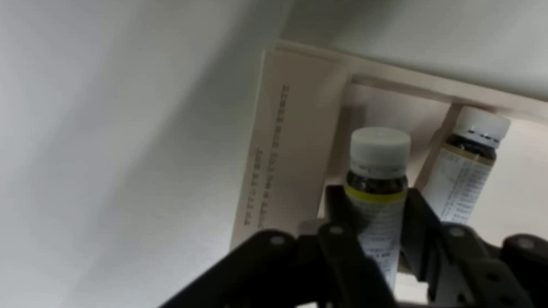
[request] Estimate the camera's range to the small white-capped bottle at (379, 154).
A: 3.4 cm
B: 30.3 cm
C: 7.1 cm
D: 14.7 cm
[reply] D: 14.7 cm
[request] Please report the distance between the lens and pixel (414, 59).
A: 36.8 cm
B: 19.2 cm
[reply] B: 19.2 cm
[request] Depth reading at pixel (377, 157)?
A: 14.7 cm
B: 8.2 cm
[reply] A: 14.7 cm
